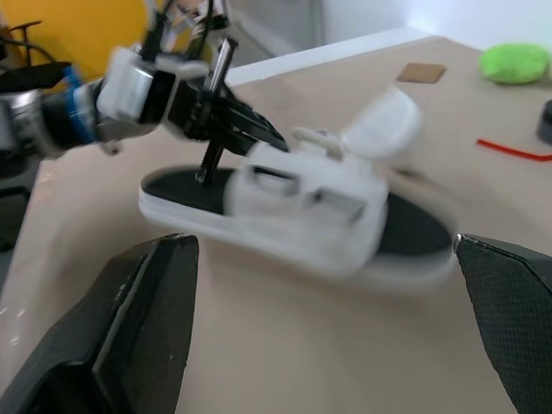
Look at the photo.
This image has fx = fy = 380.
Input: whats closer to the camera the spot at 526,406 or the spot at 538,73
Output: The spot at 526,406
Input: whats closer to the camera the spot at 215,81 or the spot at 551,326
Output: The spot at 551,326
Input: whats closer to the camera the spot at 208,108 or the spot at 500,281
Output: The spot at 500,281
Input: What's the z-distance of the spot at 108,283 from the camera?
Output: 69 mm
Input: Distance of the spot at 500,281 relative to the spot at 208,108?
Output: 260 mm
Input: Now find how far the spot at 108,283 is from the spot at 526,406.
Output: 81 mm
Input: Find the distance between the spot at 551,326 and the spot at 538,73.
Output: 605 mm
